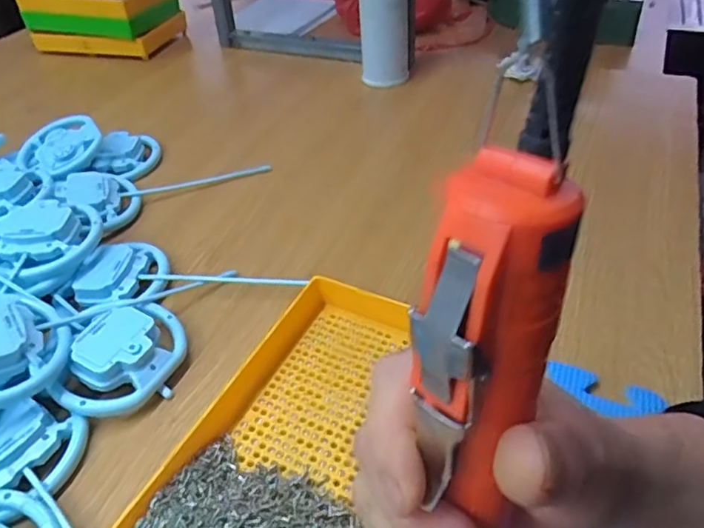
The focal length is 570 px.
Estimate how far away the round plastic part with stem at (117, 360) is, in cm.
44.0
